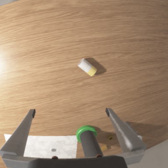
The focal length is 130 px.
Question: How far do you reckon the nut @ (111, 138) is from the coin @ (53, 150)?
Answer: 27.7 centimeters

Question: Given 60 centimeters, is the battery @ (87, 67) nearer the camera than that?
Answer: yes

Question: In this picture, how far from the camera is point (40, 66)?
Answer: 43.7 centimeters

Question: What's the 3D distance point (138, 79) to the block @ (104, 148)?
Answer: 35.5 centimeters

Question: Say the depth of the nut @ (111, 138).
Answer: 58.1 centimeters

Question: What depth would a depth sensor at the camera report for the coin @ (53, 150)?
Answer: 53.7 centimeters

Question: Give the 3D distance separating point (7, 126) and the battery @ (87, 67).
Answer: 40.9 centimeters

